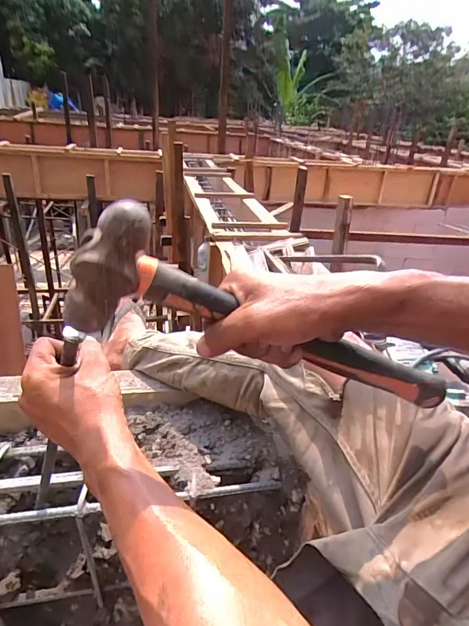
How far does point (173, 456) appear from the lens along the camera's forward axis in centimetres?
61.7

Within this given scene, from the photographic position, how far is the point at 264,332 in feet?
0.944

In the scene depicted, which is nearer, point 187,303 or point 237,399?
point 187,303

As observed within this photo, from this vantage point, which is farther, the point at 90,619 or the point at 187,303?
the point at 90,619

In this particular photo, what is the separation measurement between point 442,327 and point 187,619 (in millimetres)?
261

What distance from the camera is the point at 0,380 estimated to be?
67.2 centimetres

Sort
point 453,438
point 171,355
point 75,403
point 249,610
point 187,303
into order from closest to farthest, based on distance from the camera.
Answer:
1. point 249,610
2. point 187,303
3. point 75,403
4. point 453,438
5. point 171,355

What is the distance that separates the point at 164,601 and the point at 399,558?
0.746ft

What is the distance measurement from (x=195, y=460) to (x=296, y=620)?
15.49 inches

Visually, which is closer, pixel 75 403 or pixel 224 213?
pixel 75 403

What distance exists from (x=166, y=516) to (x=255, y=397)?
31.9 cm

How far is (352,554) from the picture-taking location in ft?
1.135

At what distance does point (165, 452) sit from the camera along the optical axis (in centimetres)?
62.4

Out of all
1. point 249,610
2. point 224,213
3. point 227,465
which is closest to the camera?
point 249,610

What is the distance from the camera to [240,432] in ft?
2.114

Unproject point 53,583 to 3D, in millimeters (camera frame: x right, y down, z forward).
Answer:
(-288, 430, 621)

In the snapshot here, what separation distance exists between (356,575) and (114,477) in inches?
8.83

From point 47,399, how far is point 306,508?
39.5 cm

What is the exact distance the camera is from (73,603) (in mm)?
621

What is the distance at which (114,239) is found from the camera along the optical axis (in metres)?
0.246

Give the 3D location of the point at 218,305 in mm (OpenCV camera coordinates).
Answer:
(-12, -6, 303)

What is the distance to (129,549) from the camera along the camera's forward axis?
25.6 centimetres

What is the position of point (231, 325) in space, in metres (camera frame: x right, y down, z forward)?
(-0.002, 0.009, 0.295)
